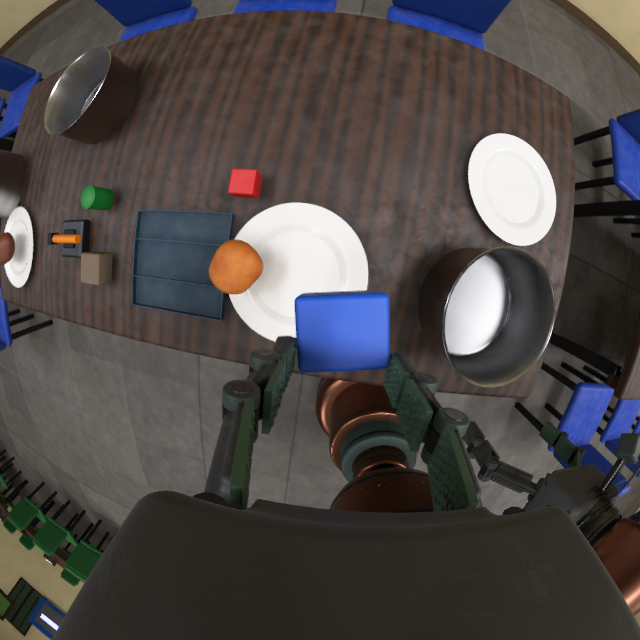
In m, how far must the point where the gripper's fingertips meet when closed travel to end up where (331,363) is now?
0.012

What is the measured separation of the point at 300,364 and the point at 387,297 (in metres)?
0.069

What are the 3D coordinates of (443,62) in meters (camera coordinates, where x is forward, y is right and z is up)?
(0.404, 0.284, 0.593)

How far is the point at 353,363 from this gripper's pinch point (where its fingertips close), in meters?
0.013

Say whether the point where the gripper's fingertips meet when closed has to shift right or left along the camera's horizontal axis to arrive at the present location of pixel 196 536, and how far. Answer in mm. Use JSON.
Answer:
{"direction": "left", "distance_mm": 32}

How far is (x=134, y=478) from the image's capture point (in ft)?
5.925

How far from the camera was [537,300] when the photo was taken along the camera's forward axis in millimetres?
435

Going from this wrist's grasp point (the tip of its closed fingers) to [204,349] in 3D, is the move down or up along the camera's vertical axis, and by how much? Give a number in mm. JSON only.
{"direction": "down", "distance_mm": 33}

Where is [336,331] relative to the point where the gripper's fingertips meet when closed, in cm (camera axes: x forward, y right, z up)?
(0.6, -0.4, 2.6)

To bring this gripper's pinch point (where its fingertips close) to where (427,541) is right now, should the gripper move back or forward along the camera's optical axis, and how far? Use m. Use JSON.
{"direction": "back", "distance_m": 0.133}

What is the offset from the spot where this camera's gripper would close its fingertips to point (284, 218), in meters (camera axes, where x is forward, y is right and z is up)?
(0.336, -0.081, 0.225)

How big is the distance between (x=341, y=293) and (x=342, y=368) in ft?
0.157

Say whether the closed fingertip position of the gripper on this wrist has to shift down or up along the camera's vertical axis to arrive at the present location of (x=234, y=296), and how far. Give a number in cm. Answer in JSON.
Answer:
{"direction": "up", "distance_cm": 8.0}

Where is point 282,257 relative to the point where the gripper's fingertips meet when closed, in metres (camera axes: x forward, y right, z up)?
(0.365, -0.087, 0.155)

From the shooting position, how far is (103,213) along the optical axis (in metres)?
0.518

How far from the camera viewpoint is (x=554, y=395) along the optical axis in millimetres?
1464

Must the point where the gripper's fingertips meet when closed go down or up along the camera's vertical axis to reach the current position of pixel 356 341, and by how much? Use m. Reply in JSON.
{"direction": "up", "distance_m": 0.020}

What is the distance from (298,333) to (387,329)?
0.183 feet

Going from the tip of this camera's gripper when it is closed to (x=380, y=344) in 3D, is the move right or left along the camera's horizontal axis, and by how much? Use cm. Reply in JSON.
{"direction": "right", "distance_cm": 2.4}

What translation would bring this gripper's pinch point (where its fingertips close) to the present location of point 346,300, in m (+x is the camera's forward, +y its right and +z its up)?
(0.003, 0.002, 0.045)
